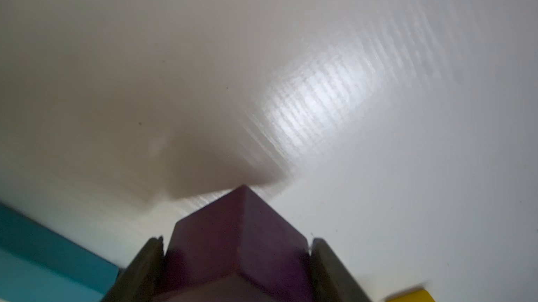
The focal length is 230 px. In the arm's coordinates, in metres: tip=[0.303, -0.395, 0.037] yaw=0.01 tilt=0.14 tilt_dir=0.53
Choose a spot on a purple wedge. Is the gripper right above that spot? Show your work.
Purple wedge: at (239, 247)
Spot straight below the gripper: (237, 250)
Error right in the image ≈ -0.002 m
Error up in the image ≈ 0.026 m
Image right, in the arm's axes = (cos(yaw), sin(yaw)) = (cos(0.01), sin(0.01)) = (1.000, 0.010)
Image up, in the arm's axes = (-sin(yaw), cos(yaw)) = (-0.010, 1.000)
Move = error right × image right + error up × image up = -0.002 × (1.000, 0.010) + 0.026 × (-0.010, 1.000) = (-0.002, 0.026) m
New position = tip + move = (0.303, -0.395) + (-0.002, 0.026) = (0.301, -0.369) m
Distance to move = √((-0.002)² + 0.026²) = 0.026 m
Lined up (within 0.02 m)? 0.026 ≥ 0.02, so no
